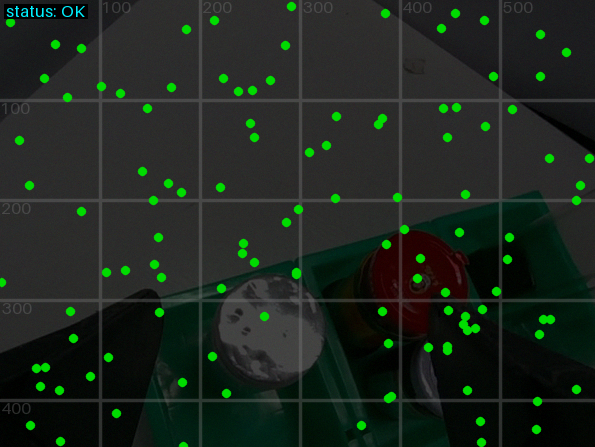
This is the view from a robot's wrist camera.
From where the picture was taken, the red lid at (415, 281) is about 11.3 inches away.
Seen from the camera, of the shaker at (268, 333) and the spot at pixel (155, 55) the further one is the spot at pixel (155, 55).
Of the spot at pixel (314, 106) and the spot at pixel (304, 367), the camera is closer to the spot at pixel (304, 367).
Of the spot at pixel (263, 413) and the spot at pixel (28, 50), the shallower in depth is the spot at pixel (263, 413).
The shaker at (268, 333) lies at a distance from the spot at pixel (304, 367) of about 1.0 inches.
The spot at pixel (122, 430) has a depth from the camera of 4.6 inches.
